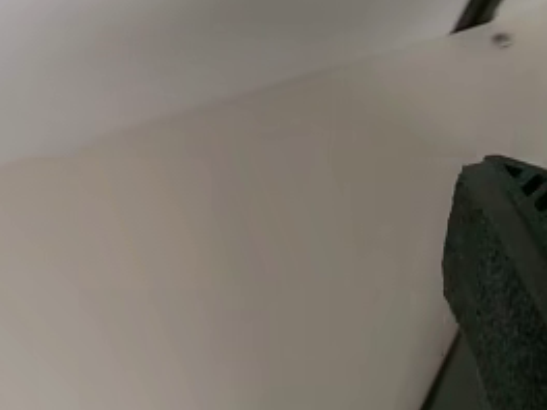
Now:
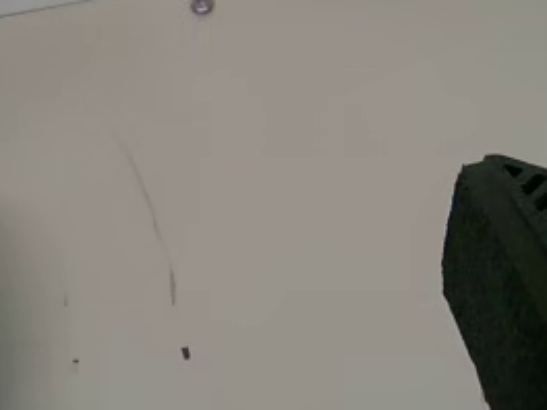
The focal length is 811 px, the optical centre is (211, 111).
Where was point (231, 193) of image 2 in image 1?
out of view
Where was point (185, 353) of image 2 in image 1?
out of view
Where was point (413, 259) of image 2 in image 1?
out of view
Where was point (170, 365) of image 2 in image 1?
out of view
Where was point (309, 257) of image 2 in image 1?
out of view
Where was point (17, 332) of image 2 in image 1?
out of view
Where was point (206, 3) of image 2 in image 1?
out of view
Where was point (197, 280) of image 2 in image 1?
out of view
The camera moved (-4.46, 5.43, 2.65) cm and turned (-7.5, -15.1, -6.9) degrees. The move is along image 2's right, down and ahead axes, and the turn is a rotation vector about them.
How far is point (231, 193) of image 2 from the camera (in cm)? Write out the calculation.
Same point in image 1: out of view, so can't triangulate
Depth ≈ 45.0 cm
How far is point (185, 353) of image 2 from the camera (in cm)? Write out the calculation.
Same point in image 1: out of view, so can't triangulate
Depth ≈ 41.7 cm
